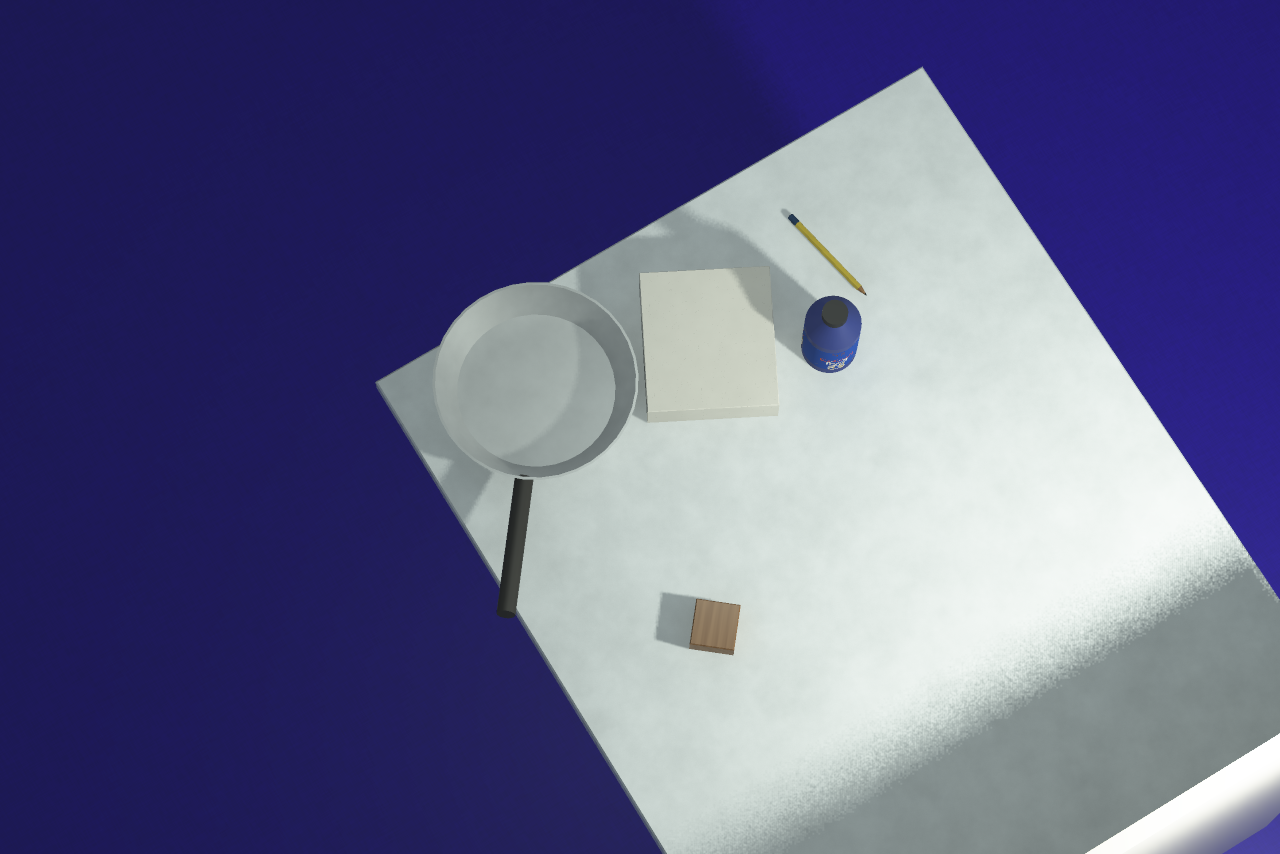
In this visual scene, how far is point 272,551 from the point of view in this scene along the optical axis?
5057mm

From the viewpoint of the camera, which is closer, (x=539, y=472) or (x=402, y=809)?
(x=539, y=472)

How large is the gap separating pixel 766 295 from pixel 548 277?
86.8 centimetres

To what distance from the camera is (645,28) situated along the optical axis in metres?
5.26

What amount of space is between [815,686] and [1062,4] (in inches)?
55.53

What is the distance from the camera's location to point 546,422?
14.254 ft

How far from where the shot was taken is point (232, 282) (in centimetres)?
516.0

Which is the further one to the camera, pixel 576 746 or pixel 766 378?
pixel 576 746

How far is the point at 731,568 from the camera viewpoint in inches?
169.38

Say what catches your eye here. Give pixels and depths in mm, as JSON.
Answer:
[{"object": "pencil", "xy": [826, 253], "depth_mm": 4398}, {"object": "bottle", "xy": [831, 334], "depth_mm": 4262}]

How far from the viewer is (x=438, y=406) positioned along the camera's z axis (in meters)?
4.31

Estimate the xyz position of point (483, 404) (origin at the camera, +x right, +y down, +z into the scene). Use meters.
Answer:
(-0.184, -0.026, 4.350)

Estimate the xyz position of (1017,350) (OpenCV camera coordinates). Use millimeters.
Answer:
(445, -90, 4374)

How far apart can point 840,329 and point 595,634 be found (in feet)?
1.48

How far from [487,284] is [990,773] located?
4.122ft

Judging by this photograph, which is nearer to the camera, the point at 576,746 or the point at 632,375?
the point at 632,375

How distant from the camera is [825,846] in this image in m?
4.22

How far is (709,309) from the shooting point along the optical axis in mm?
4337
